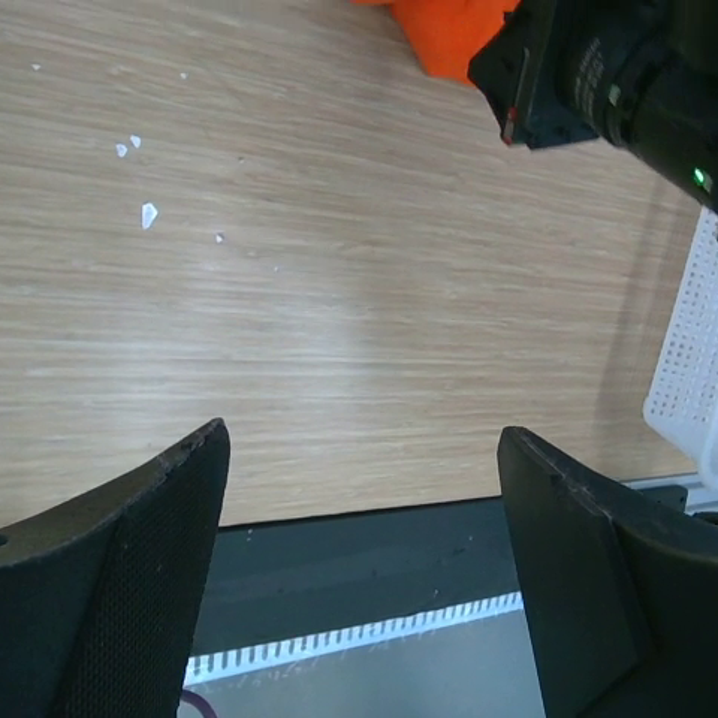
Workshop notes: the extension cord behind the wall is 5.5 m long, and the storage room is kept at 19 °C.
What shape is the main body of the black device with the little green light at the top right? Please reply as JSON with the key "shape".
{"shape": "cylindrical"}
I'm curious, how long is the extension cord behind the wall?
The extension cord behind the wall is 5.5 m long.
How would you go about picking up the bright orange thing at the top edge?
It looks soft, so pinch a raised part gently and lift slowly, keeping clear of the black device beside it.
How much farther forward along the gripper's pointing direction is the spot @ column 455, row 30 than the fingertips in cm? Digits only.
36.8
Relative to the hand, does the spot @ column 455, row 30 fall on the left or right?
right
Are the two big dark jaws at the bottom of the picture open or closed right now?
The jaws are open, with a wide gap between them.
